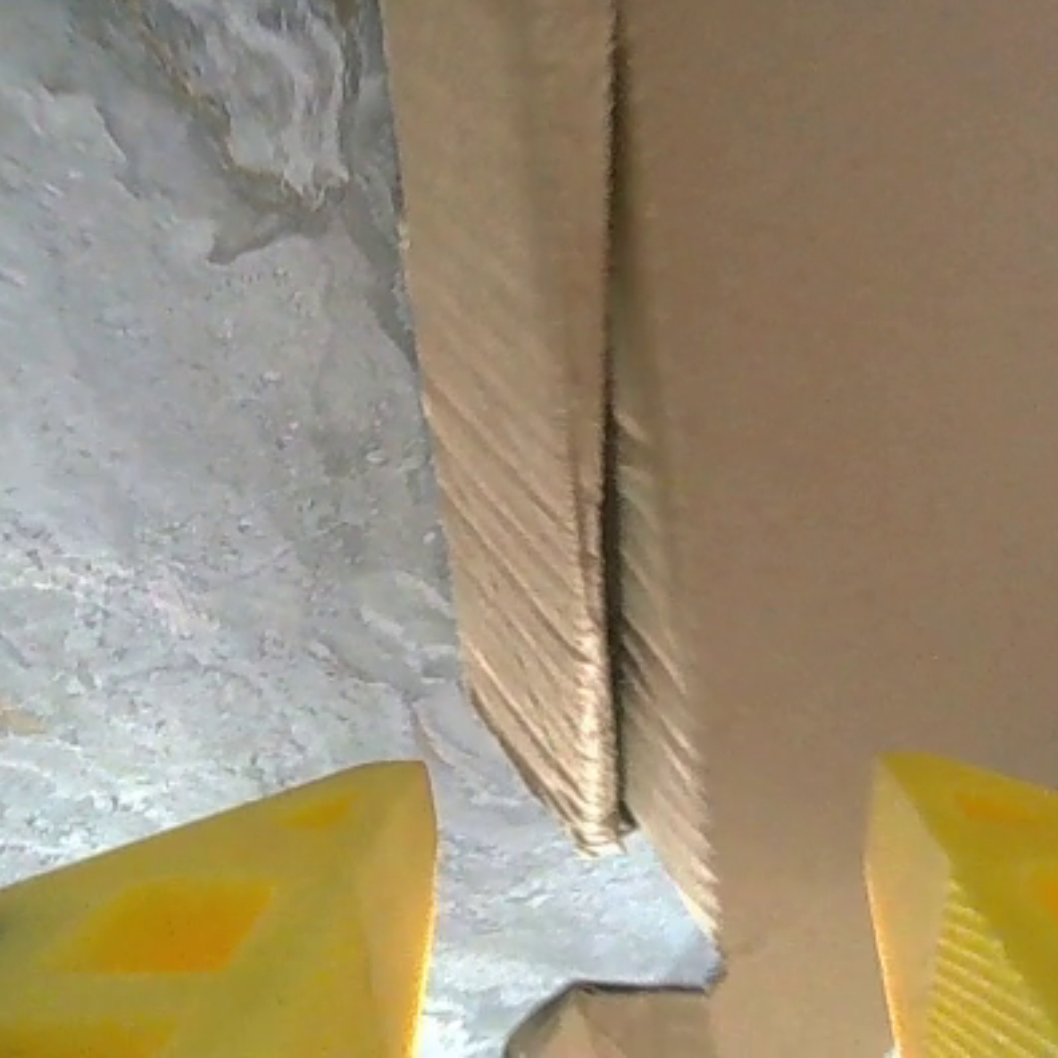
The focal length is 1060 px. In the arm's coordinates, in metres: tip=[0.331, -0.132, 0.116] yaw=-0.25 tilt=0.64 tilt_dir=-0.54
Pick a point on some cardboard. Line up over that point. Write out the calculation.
Cardboard: pixel (941, 242)
Spot straight below the gripper: (254, 329)
Gap right in the picture ~ 0.085 m
Gap up in the picture ~ 0.014 m
Picture right, in the arm's axes = (cos(yaw), sin(yaw)) = (cos(-0.25), sin(-0.25)) = (0.969, -0.247)
Picture up, in the arm's axes = (-sin(yaw), cos(yaw)) = (0.247, 0.969)
Move = gap right * picture right + gap up * picture up = 0.085 * (0.969, -0.247) + 0.014 * (0.247, 0.969) = (0.086, -0.007) m
New position = tip + move = (0.331, -0.132) + (0.086, -0.007) = (0.417, -0.139) m
Distance to move = sqrt(0.086**2 + (-0.007)**2) = 0.086 m
Lined up already (within 0.02 m)? 0.086 >= 0.02, so no
